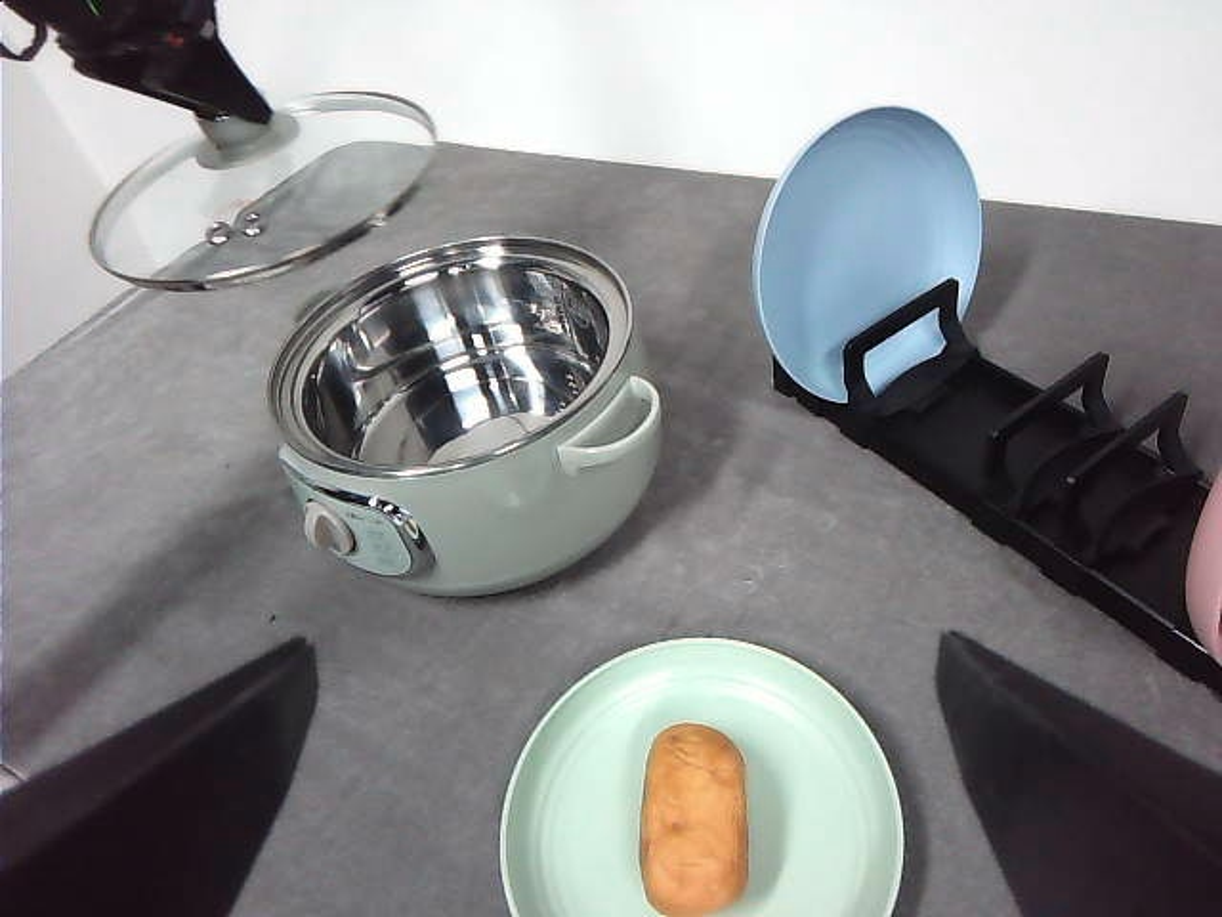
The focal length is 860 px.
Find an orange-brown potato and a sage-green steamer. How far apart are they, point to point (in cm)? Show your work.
Orange-brown potato: at (692, 814), depth ~ 40.5 cm
Sage-green steamer: at (518, 499), depth ~ 50.0 cm
Offset across the image ~ 17.0 cm
Depth offset = 50.0 - 40.5 = 9.5 cm
Total distance = sqrt(offset across the image**2 + depth offset**2) = sqrt(17.0**2 + 9.5**2) = 19.5 cm
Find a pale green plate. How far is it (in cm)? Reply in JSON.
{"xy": [590, 782], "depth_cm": 47.1}
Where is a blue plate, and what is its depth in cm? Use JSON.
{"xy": [871, 239], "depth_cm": 62.0}
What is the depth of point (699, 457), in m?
0.639
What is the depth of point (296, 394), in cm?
55.4
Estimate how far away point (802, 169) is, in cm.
55.8
